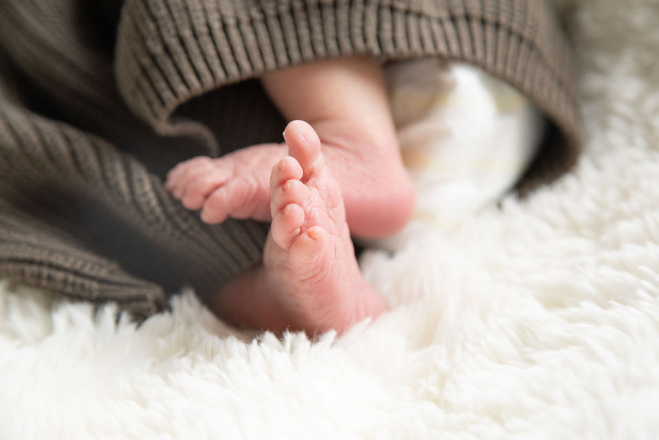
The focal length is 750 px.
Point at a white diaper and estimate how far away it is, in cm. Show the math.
Pixel: (458, 140)
Edges: (453, 228), (459, 63)
Apparent size = √((459 − 453)² + (228 − 63)²) = 165 px
Physical size ≈ 6.5 cm
Depth = focal length × physical size / apparent size = 750 × 6.5 / 165 = 29.5 cm
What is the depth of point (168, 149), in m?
0.292
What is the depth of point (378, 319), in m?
0.255
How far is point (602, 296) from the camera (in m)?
0.234
